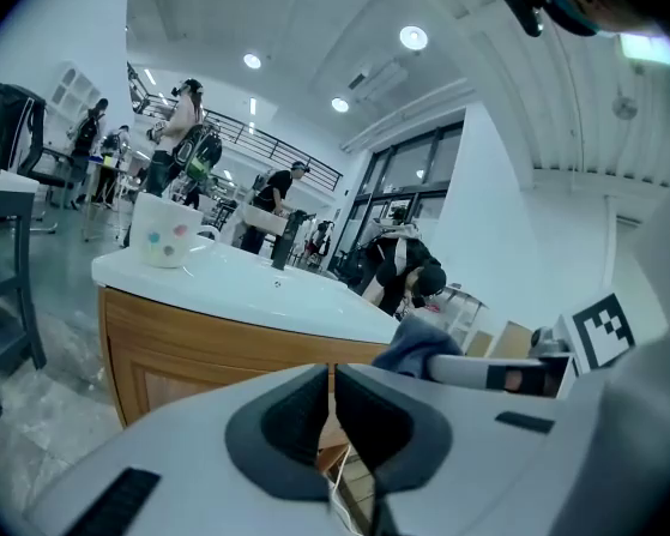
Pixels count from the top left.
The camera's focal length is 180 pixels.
The estimated depth of the cloth at x=417, y=345 from the camera is 0.15 m.
The front-to-back separation from the surface at x=439, y=303 back to the surface at x=422, y=197 is 1.66 m.
From the lens, the surface at x=331, y=216 is about 5.95 m away.
distance from the cloth at x=417, y=345 to the surface at x=293, y=148 is roughly 6.68 m
Looking at the surface at x=445, y=144 and the surface at x=293, y=148, the one further back is the surface at x=293, y=148.
The camera sees the surface at x=410, y=217 at a depth of 3.73 m.
From the look of it, the surface at x=494, y=302 is 1.75 m from the camera.
